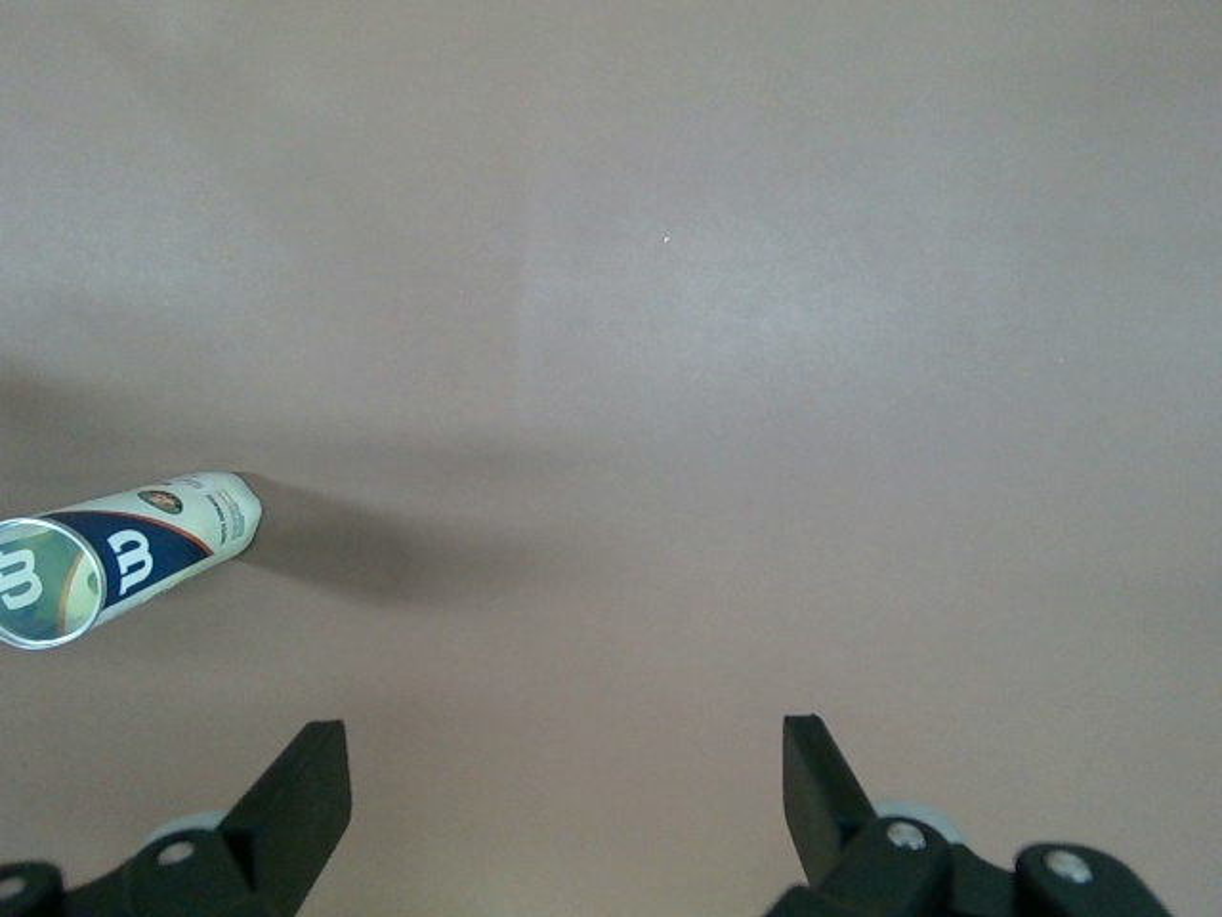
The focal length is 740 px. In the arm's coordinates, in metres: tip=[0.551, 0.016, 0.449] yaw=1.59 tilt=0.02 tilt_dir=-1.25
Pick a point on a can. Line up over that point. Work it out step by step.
Can: at (83, 562)
Where the gripper would land: (606, 468)
Gap right in the image ≈ -0.319 m
Gap up in the image ≈ -0.034 m
Image right, in the arm's axes = (cos(yaw), sin(yaw)) = (cos(1.59), sin(1.59)) = (-0.019, 1.000)
Image up, in the arm's axes = (-sin(yaw), cos(yaw)) = (-1.000, -0.019)
Move = gap right × image right + gap up × image up = -0.319 × (-0.019, 1.000) + (-0.034) × (-1.000, -0.019) = (0.040, -0.318) m
Goal = tip + move = (0.551, 0.016) + (0.040, -0.318) = (0.591, -0.302) m
Length of the move = √(0.040² + (-0.318)²) = 0.321 m
Lined up before moving (within 0.02 m)? 0.321 ≥ 0.02, so no
